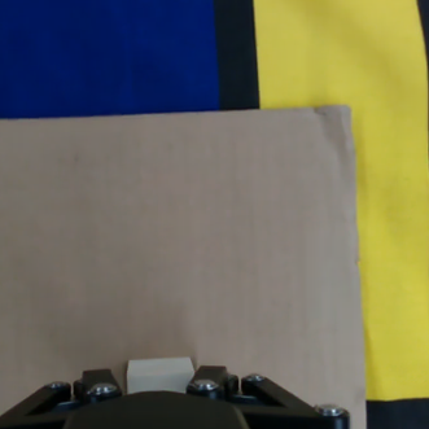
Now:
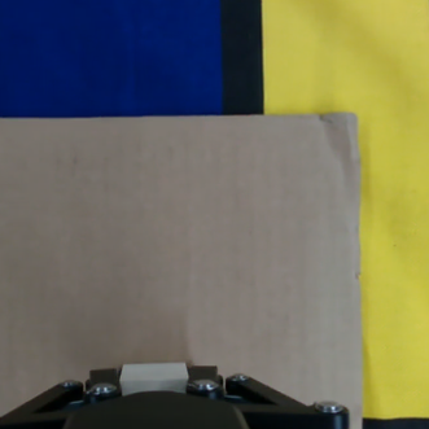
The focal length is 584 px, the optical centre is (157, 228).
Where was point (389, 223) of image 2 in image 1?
[385, 210]
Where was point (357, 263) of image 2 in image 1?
[355, 250]
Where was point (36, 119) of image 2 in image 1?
[38, 119]
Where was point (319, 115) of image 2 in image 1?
[314, 108]
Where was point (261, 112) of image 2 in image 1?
[257, 106]
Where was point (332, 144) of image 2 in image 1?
[327, 135]
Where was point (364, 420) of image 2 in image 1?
[368, 403]
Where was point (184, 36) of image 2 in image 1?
[180, 35]
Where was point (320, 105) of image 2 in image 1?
[314, 99]
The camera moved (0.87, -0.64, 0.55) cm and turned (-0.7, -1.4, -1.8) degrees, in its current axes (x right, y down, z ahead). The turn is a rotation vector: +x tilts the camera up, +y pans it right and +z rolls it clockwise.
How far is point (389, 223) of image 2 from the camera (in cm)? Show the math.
In image 1: (385, 210)
Lens distortion: small
Without the rotation = (385, 210) rotated by (0.7, 1.4, 1.8) degrees = (402, 210)
Disparity in x = 402 - 389 = 13 px
Pixels from centre = 402 - 157 = 245 px
Depth = (focal length × move right - pixels from centre × move ahead) / disparity = (584 × 0.87 - 245 × 0.55) / 13 = (508.08 - 134.75) / 13 = 373.33 / 13 = 28.7 cm
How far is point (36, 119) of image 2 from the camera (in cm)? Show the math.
In image 1: (38, 119)
Lens distortion: small
Without the rotation = (38, 119) rotated by (0.7, 1.4, 1.8) degrees = (56, 109)
Disparity in x = 56 - 36 = 20 px
Pixels from centre = 56 - 157 = -101 px
Depth = (focal length × move right - pixels from centre × move ahead) / disparity = (584 × 0.87 - (-101) × 0.55) / 20 = (508.08 - (-55.55)) / 20 = 563.63 / 20 = 28.2 cm
